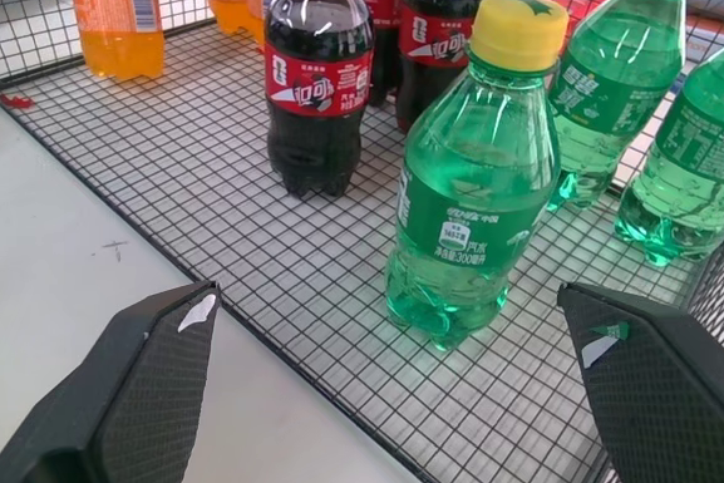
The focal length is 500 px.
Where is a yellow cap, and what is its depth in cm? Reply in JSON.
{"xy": [518, 34], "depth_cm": 15.6}
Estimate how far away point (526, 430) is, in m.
0.237
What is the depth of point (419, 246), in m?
0.212
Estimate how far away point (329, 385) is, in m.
0.244
